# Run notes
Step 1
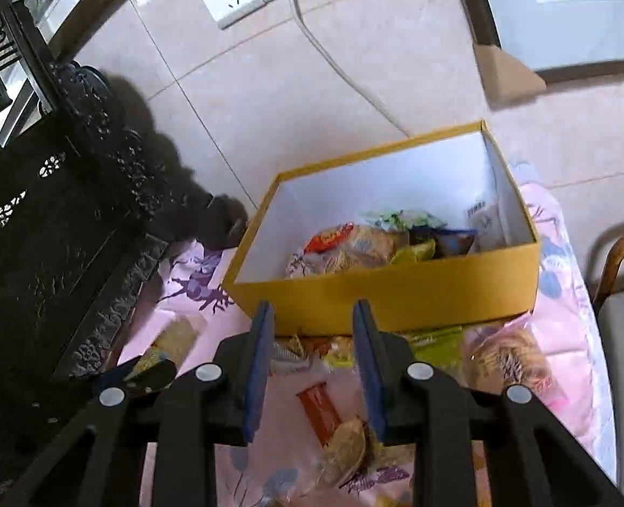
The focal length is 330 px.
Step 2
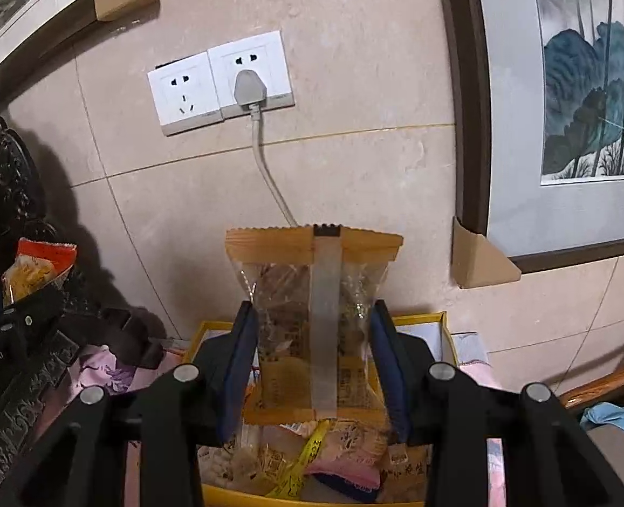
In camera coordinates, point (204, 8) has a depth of 275 mm.
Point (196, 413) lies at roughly 68 mm from the camera.
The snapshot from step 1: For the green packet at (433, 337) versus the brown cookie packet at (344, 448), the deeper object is the green packet.
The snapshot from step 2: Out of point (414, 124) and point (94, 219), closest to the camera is point (414, 124).
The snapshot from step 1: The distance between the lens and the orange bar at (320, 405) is 335 mm.
